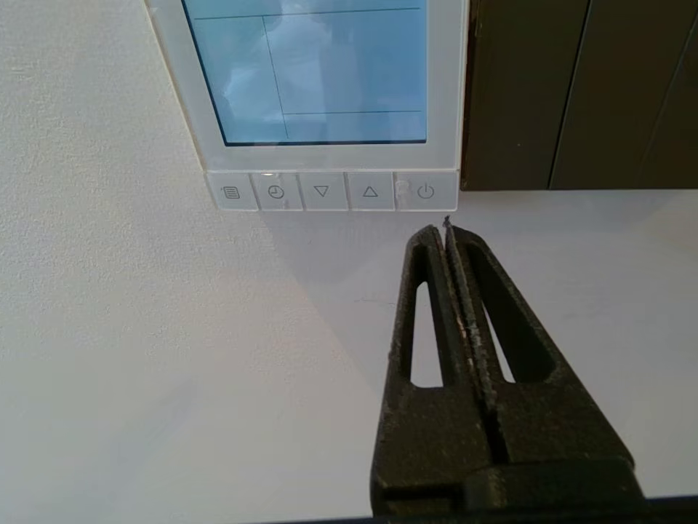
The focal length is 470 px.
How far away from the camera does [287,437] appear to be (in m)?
0.276

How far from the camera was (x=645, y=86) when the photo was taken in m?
0.128

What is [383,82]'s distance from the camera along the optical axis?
13.3cm

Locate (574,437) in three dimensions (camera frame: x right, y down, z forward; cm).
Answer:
(3.3, 2.6, 6.7)

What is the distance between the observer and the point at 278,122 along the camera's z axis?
146 millimetres

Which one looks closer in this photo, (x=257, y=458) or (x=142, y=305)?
(x=142, y=305)

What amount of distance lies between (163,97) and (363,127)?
0.241ft

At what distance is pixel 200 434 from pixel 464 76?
0.811 feet

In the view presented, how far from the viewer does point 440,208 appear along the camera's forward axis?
6.12 inches

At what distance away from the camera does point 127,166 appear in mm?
185

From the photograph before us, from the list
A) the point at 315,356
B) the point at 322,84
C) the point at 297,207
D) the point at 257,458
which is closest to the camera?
the point at 322,84

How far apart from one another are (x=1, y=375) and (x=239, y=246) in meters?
0.170

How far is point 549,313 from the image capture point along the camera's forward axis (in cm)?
20.1

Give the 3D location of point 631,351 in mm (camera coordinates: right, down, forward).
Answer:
(131, 41, 208)

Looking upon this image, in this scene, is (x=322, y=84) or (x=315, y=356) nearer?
(x=322, y=84)

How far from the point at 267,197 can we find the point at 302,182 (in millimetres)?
15

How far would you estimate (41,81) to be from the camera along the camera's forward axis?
16.8 centimetres
